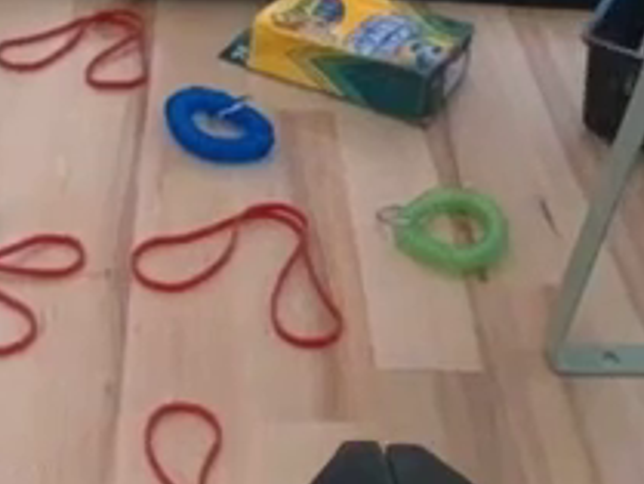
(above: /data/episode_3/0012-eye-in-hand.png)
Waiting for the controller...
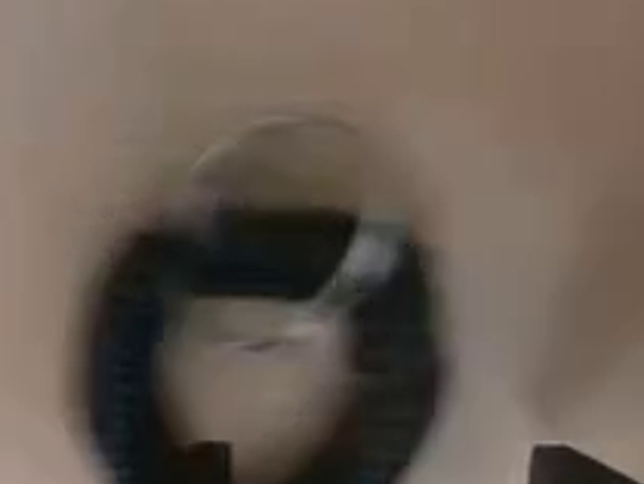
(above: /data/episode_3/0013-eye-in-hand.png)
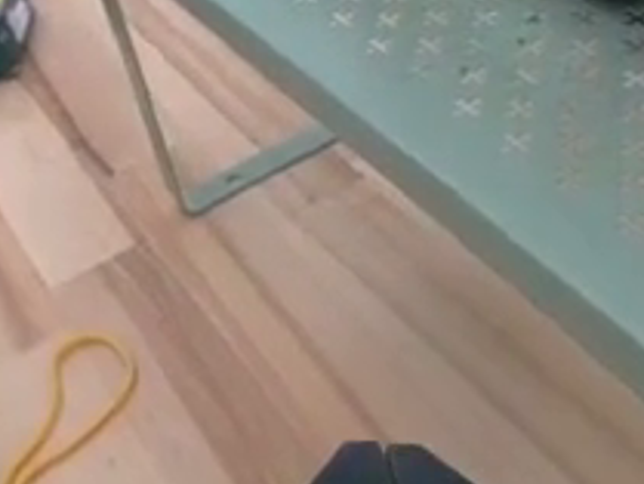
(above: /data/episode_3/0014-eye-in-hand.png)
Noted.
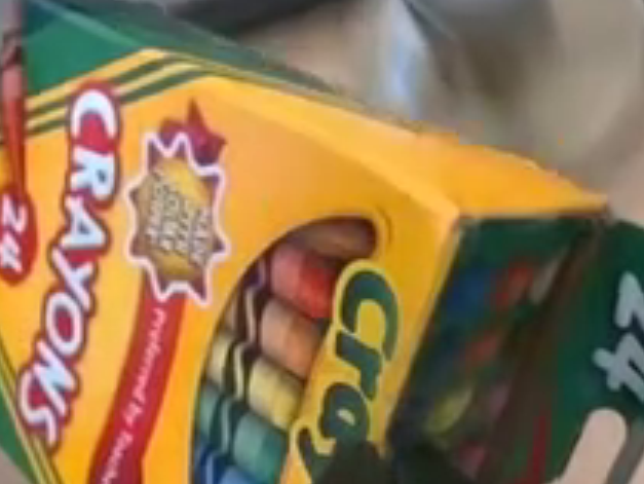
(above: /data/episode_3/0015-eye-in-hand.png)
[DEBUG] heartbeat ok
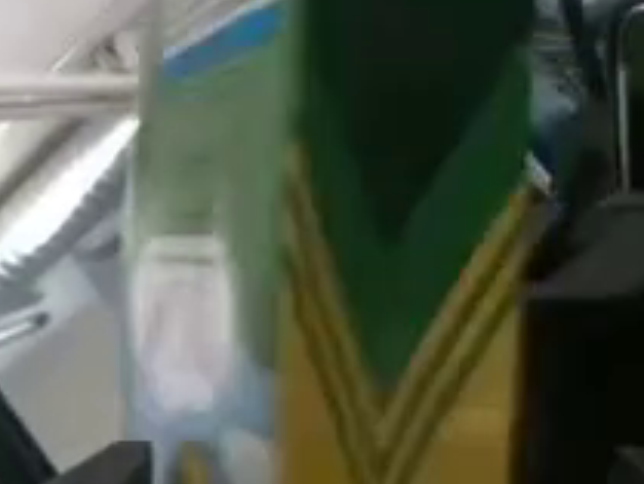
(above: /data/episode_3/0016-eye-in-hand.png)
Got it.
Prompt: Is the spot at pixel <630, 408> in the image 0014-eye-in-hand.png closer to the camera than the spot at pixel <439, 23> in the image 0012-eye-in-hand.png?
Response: Yes.

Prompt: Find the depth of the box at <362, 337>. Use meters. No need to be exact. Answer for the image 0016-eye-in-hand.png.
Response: 0.09 m.

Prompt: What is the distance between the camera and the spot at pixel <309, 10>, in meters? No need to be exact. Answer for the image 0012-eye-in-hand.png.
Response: 0.53 m.

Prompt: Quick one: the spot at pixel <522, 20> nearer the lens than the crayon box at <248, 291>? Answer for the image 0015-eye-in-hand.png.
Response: No.

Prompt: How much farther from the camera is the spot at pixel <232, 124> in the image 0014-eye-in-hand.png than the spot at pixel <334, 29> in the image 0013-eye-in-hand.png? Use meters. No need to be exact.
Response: 0.38 m.

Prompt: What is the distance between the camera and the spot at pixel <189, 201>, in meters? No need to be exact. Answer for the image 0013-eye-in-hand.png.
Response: 0.11 m.

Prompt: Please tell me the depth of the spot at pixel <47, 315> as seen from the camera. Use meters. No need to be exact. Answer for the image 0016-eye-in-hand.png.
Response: 4.44 m.

